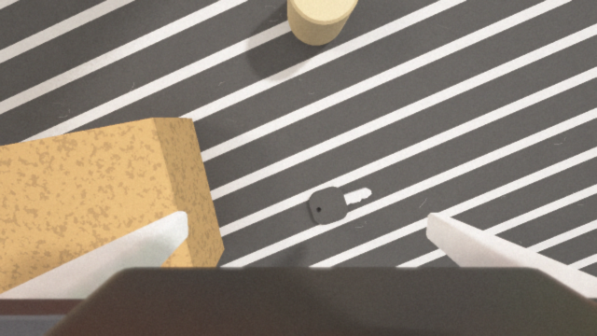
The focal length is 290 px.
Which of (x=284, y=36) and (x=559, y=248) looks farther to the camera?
(x=559, y=248)

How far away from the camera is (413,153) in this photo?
21.8cm

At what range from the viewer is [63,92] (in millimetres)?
202

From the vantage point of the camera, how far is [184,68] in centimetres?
20.2

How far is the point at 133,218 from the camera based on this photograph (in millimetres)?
156

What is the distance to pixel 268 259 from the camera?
22.9 cm

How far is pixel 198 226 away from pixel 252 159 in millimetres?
62

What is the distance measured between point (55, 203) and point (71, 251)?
2.8cm

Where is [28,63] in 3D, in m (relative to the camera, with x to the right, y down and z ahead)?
(-0.188, -0.073, 0.198)

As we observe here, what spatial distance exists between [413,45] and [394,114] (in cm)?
5.0

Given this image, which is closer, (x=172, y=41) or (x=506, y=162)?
(x=172, y=41)

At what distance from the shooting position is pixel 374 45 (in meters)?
0.204

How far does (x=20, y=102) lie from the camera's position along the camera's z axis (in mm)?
203

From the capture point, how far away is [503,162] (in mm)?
221

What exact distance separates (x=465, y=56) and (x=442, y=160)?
77mm

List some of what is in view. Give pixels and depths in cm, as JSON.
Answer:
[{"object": "cylinder", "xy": [318, 19], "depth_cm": 15.4}, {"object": "box", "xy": [102, 195], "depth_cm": 15.3}, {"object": "key", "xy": [334, 203], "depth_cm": 21.9}]

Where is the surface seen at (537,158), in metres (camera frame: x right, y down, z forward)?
(0.186, -0.008, 0.222)
